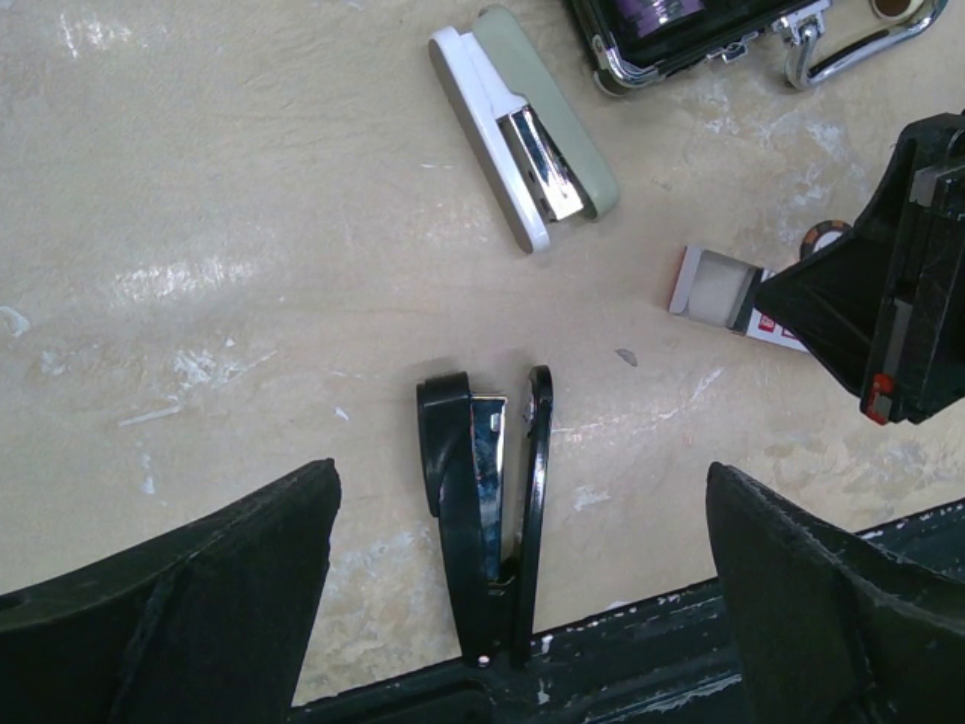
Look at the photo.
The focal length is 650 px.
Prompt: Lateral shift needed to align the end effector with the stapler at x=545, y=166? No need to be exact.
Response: right by 3 mm

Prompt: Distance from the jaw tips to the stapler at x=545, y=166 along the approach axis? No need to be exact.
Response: about 184 mm

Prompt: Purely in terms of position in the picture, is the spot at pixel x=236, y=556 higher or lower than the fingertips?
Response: lower

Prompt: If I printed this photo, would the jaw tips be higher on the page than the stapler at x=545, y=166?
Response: no

